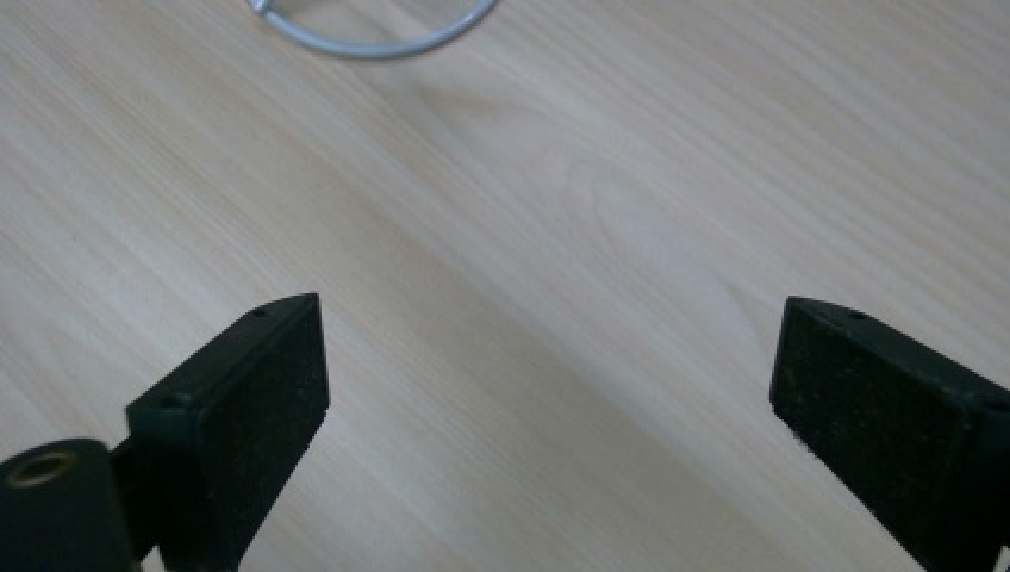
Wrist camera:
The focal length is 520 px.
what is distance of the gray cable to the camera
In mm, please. I'd say 231 mm.
